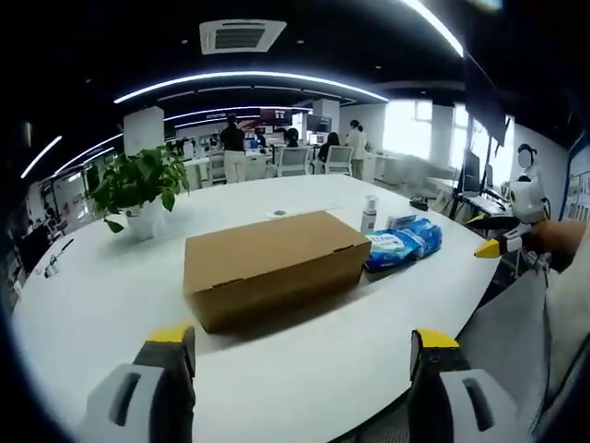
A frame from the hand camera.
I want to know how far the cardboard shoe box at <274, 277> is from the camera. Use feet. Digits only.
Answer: 0.8
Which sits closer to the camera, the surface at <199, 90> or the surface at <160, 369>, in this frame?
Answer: surface at <160, 369>
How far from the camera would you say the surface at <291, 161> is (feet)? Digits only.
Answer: 8.7
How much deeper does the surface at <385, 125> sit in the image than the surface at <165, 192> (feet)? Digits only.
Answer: 12.6
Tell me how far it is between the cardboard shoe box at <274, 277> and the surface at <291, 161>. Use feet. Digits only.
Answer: 8.7
